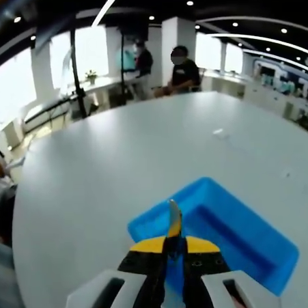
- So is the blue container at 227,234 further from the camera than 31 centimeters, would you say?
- nope
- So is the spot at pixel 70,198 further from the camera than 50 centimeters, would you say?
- nope
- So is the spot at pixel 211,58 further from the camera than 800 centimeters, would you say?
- nope
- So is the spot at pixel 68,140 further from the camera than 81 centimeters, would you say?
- nope
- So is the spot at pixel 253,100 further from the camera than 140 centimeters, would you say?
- yep
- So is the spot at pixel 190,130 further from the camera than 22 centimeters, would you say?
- yep
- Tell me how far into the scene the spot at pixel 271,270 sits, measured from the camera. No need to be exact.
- around 9 centimeters
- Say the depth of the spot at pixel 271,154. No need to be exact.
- around 30 centimeters
